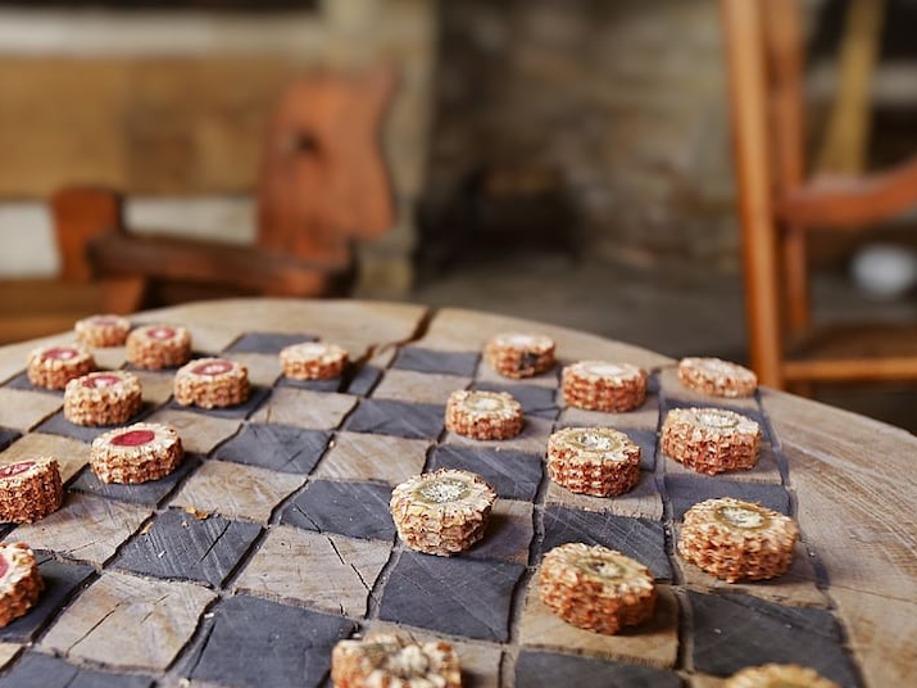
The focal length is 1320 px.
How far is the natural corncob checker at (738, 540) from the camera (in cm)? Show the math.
Edge pixels: (678, 539), (798, 539)
Real size: about 3.5 cm
Size in pixels = 798 - 678 = 120 px
Depth = focal length * real size / size in pixels = 1320 * 3.5 / 120 = 38.5 cm
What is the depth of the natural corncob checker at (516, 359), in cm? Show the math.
Edge pixels: (484, 355), (555, 355)
Real size: about 3.0 cm
Size in pixels = 555 - 484 = 71 px
Depth = focal length * real size / size in pixels = 1320 * 3.0 / 71 = 55.8 cm
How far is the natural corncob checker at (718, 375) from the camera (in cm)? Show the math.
Edge pixels: (677, 373), (758, 382)
Real size: about 3.2 cm
Size in pixels = sqrt((758 - 677)^2 + (382 - 373)^2) = 81 px
Depth = focal length * real size / size in pixels = 1320 * 3.2 / 81 = 52.1 cm
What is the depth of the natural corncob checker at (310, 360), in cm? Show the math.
Edge pixels: (279, 360), (351, 360)
Real size: about 3.0 cm
Size in pixels = 351 - 279 = 72 px
Depth = focal length * real size / size in pixels = 1320 * 3.0 / 72 = 55.0 cm
